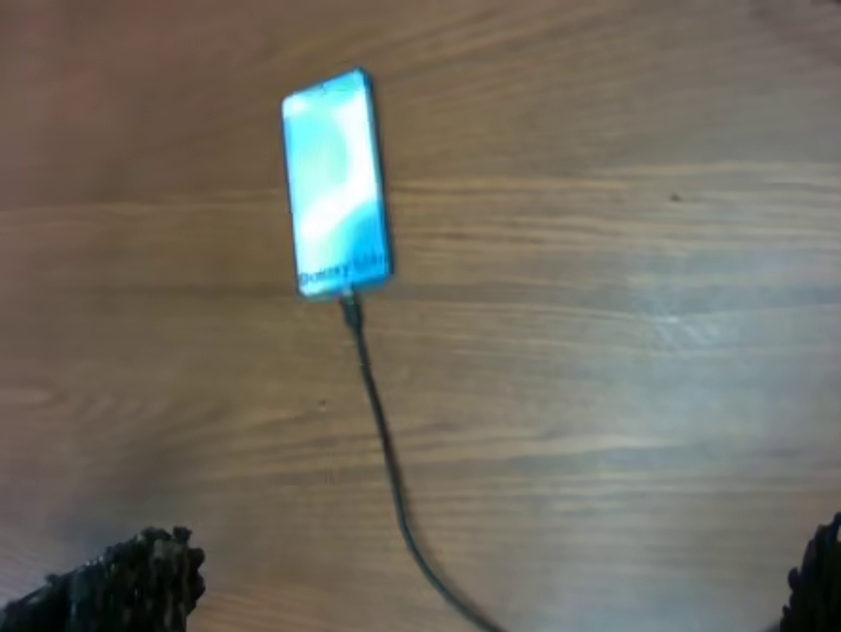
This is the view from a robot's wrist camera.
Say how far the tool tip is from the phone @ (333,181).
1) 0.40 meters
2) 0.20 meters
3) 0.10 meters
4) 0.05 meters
1
